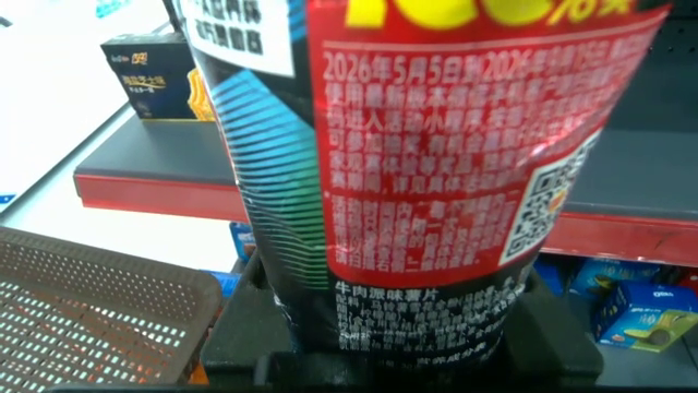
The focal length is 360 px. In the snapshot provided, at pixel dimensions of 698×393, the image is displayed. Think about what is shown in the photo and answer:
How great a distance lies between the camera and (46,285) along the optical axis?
382mm

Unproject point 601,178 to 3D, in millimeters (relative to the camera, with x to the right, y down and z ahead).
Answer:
(235, -20, 344)

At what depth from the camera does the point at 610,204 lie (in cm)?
32.1

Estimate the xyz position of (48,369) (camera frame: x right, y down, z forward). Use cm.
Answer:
(-28.4, 15.9, 33.3)

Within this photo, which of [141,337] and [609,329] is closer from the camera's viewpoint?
[141,337]

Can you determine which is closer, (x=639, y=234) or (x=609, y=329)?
(x=639, y=234)

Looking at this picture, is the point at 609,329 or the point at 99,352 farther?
the point at 609,329

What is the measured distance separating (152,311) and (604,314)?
66.5 cm

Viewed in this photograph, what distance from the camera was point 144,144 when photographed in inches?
16.18

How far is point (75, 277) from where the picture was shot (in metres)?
0.362

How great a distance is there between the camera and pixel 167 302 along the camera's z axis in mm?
340

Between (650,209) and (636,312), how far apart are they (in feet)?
1.105

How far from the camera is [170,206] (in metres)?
0.382

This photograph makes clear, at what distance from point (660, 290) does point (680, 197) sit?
0.333 meters

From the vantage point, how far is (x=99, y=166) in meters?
0.385

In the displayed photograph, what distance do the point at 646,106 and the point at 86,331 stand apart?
2.149 feet

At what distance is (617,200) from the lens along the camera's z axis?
32.6 cm

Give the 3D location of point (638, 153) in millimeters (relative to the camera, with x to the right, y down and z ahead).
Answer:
(288, -46, 367)

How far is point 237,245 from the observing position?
0.720 meters

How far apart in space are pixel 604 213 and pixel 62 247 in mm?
511

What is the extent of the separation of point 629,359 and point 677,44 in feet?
1.565
